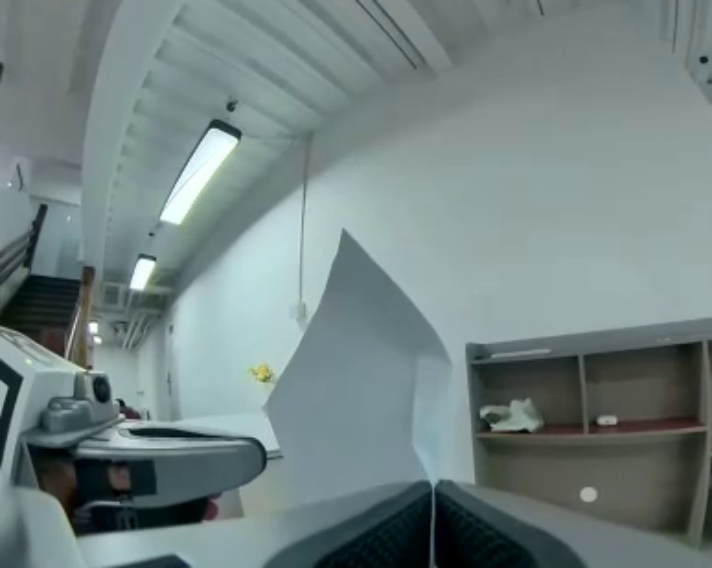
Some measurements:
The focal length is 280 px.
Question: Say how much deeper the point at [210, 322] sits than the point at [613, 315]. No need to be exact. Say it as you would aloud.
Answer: two hundred sixteen centimetres

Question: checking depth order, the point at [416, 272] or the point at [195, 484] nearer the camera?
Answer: the point at [195, 484]

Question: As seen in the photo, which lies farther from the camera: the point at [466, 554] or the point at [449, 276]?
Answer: the point at [449, 276]

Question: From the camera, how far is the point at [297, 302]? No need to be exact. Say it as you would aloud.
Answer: one hundred sixty centimetres

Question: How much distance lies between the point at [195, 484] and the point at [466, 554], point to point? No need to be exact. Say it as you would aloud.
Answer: fourteen centimetres

